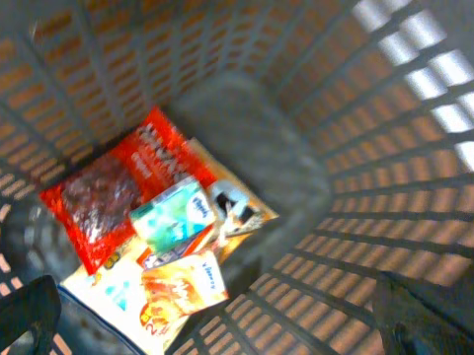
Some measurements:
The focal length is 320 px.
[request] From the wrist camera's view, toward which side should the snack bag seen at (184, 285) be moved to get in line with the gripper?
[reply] right
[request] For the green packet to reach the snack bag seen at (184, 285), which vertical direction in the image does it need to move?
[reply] down
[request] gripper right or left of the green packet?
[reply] right
